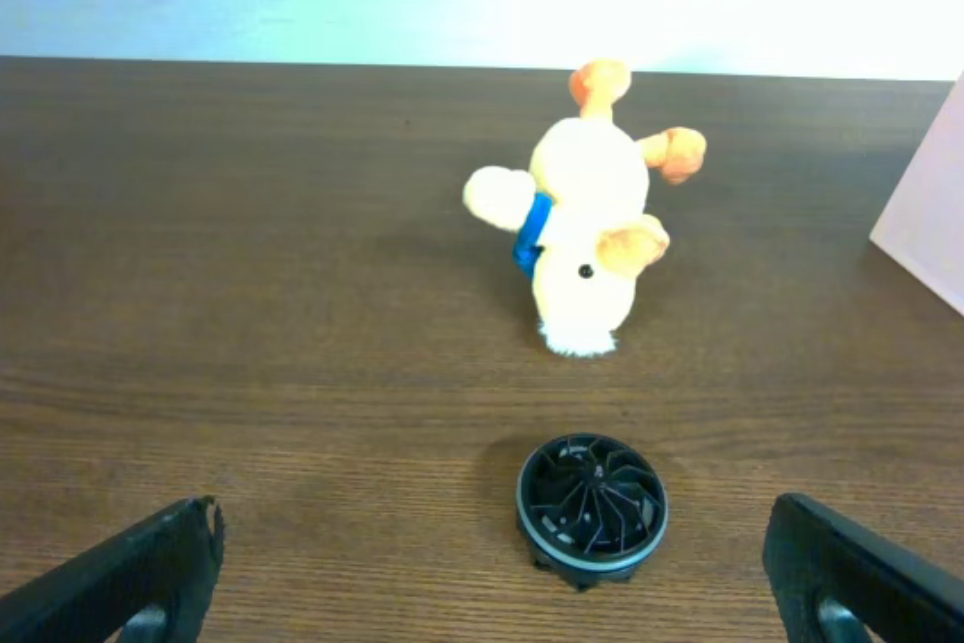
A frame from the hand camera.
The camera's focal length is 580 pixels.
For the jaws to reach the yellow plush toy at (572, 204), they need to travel 4 cm to the right, 0 cm up and 20 cm forward.
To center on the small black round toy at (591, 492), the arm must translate right.
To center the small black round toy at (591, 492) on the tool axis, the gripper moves 3 cm to the right and 7 cm down.
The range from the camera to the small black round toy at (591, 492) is 20 cm.
